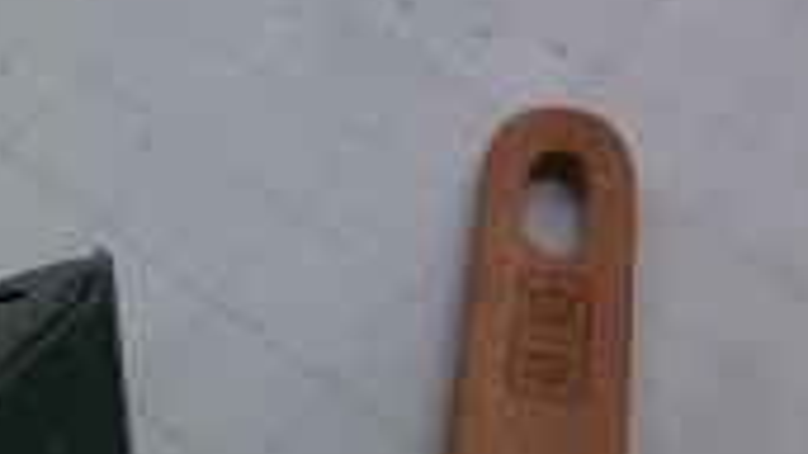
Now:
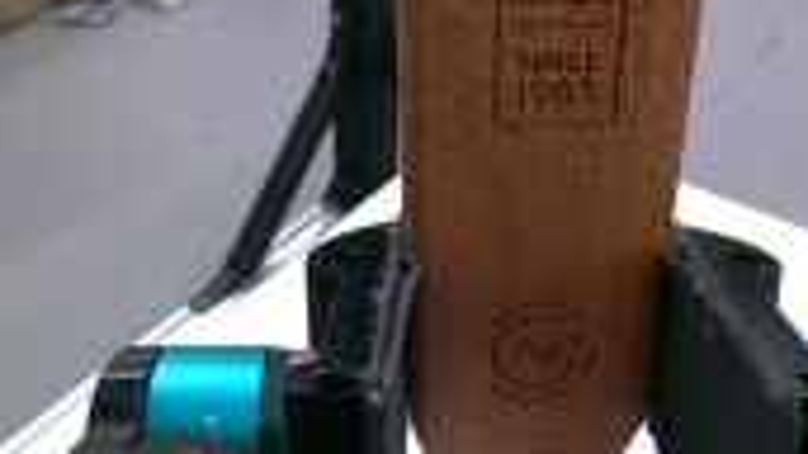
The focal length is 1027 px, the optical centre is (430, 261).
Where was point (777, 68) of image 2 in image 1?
out of view
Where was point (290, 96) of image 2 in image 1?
out of view
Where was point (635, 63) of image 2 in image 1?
moved
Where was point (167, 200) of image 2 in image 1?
out of view
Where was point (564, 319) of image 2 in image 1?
moved
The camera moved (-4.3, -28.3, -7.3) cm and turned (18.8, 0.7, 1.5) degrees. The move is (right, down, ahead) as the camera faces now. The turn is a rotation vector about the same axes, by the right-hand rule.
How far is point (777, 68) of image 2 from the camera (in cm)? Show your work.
Same point in image 1: out of view, so can't triangulate
Depth by eye ≈ 220.0 cm
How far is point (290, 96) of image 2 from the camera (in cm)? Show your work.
Same point in image 1: out of view, so can't triangulate
Depth by eye ≈ 199.4 cm
